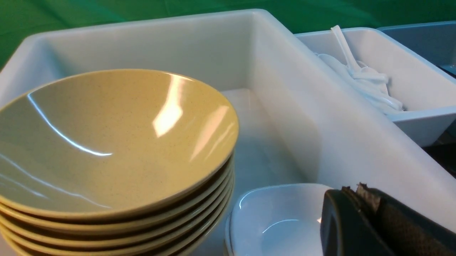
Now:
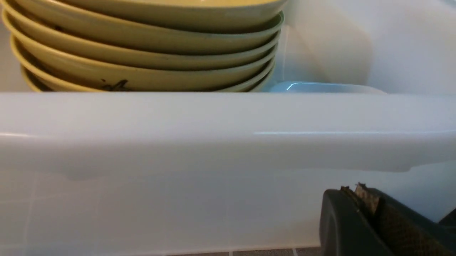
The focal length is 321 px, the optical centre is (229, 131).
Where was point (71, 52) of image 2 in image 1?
[57, 246]
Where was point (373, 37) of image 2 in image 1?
[317, 123]
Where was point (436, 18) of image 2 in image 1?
[359, 124]
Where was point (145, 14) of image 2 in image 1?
[113, 218]
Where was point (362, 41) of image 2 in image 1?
[308, 123]
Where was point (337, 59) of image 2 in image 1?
[292, 132]
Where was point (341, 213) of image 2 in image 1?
on the gripper
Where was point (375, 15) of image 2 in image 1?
[315, 105]
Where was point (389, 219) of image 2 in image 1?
on the gripper
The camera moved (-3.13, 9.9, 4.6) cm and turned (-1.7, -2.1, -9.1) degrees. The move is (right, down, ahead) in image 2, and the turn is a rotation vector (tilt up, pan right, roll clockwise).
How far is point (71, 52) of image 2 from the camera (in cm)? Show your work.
Match in image 1: (57, 246)
Lens distortion: small
Corrected for the turn = (57, 246) rotated by (1.7, 2.1, 9.1) degrees = (59, 206)
Disparity in y = 206 - 52 = 154 px
Pixels from centre = 206 - 131 = 75 px
Depth = (focal length × move down - pixels from centre × move ahead) / disparity = (321 × 9.9 - 75 × 4.6) / 154 = (3177.9 - 345) / 154 = 2832.9 / 154 = 18.4 cm
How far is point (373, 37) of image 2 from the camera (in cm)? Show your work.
Match in image 1: (317, 123)
Lens distortion: small
Corrected for the turn = (317, 123) rotated by (1.7, 2.1, 9.1) degrees = (331, 128)
Disparity in y = 128 - 37 = 91 px
Pixels from centre = 128 - 131 = -3 px
Depth = (focal length × move down - pixels from centre × move ahead) / disparity = (321 × 9.9 - (-3) × 4.6) / 91 = (3177.9 - (-13.8)) / 91 = 3191.7 / 91 = 35.1 cm
